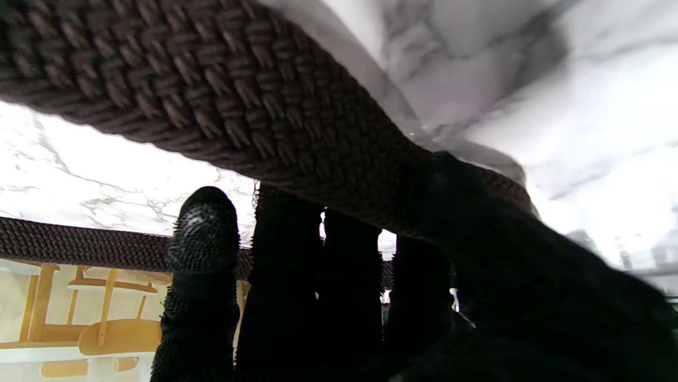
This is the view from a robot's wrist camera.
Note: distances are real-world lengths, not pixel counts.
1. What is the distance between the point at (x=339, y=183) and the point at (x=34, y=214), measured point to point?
27.5 cm
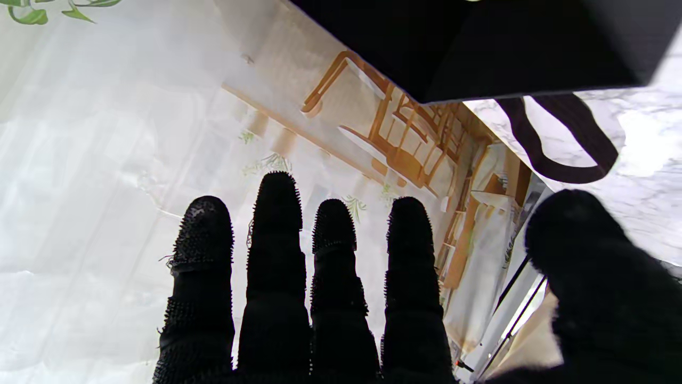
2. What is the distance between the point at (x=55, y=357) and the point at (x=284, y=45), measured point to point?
57.4 cm
